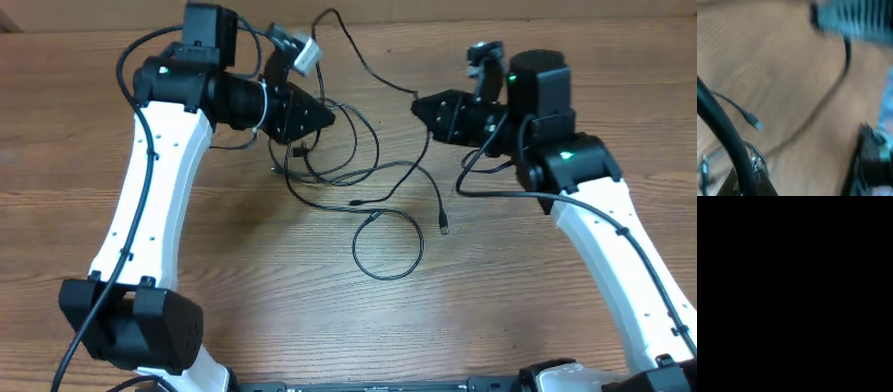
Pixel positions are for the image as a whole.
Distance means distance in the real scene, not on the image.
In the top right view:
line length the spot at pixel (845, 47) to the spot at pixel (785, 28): 26.2 centimetres
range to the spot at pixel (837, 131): 60.1 centimetres
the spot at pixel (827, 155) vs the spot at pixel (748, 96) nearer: the spot at pixel (748, 96)
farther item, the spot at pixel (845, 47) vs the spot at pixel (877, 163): the spot at pixel (845, 47)
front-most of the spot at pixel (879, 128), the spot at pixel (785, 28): the spot at pixel (785, 28)
